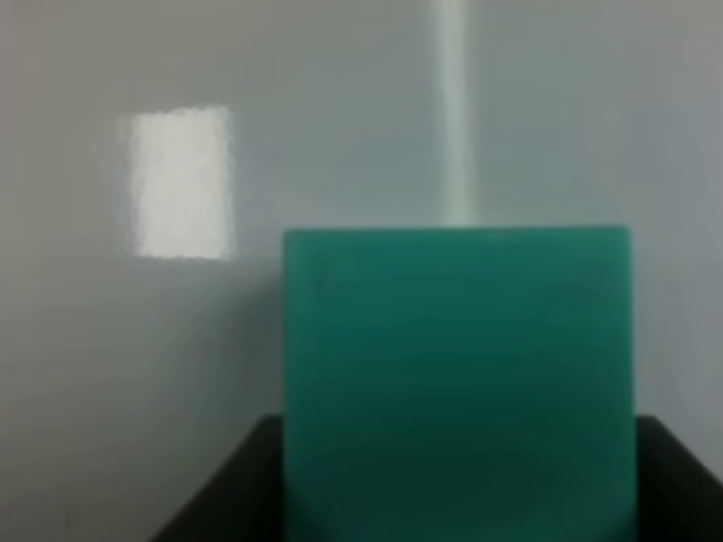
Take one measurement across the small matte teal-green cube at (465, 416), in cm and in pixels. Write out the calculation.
Actual span: about 4.5 cm
Edge pixels: (284, 418), (634, 415)
Span in the image = sqrt((634 - 284)^2 + (418 - 415)^2) = 350 px
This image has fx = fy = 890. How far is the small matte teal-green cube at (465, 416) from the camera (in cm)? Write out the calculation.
Distance = focal length * actual span / span in the image = 890 * 4.5 / 350 = 11.4 cm
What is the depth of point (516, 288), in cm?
11.6
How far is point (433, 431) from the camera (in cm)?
11.5
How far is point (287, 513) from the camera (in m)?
0.114
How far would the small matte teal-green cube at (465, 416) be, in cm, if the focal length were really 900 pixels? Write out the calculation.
Distance = focal length * actual span / span in the image = 900 * 4.5 / 350 = 11.6 cm
